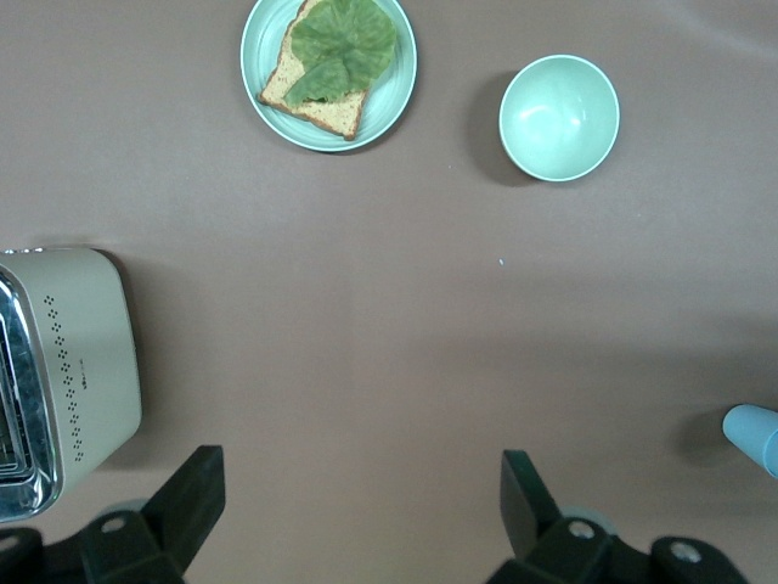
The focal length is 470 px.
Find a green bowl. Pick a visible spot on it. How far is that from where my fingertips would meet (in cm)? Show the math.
Where the fingertips would meet: at (363, 475), depth ≈ 16.4 cm
Green bowl: at (558, 118), depth ≈ 55.7 cm
Forward = object depth − fingertip depth = 55.7 − 16.4 = 39.3 cm
Right of the fingertips ≈ 20.7 cm
Down from the fingertips ≈ -27.5 cm
Total distance = √(forward² + right² + down²) = √(39.3² + 20.7² + (-27.5)²) = 52.2 cm
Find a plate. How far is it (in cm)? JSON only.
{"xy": [263, 48], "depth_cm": 53.3}
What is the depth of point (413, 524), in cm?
64.6
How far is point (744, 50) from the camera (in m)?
0.565
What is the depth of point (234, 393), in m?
0.609
